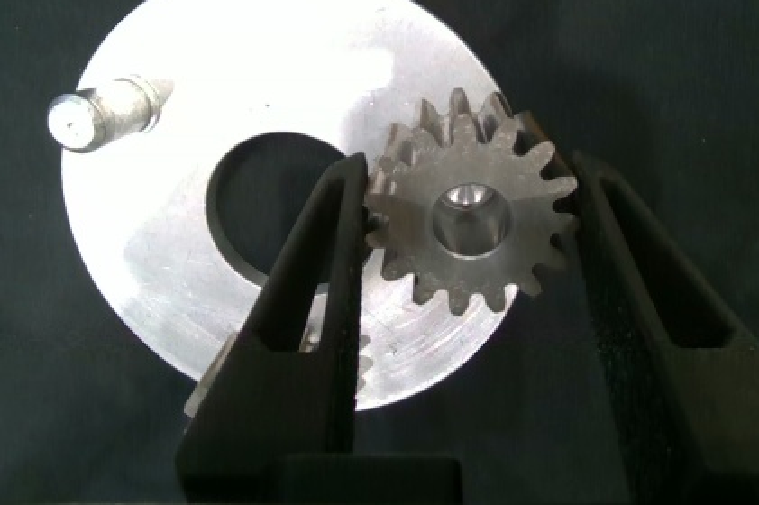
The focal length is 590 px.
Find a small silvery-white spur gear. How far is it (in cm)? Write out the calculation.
Location: (458, 177)
Edges: (389, 134), (536, 276)
Size in the image = sqrt((536 - 389)**2 + (276 - 134)**2) = 204 px
Actual size ~ 3.9 cm
Distance from the camera = focal length * actual size / size in the image = 590 * 3.9 / 204 = 11.3 cm
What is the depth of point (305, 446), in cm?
6.6
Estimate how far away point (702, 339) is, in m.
0.082
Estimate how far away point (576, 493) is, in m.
0.201
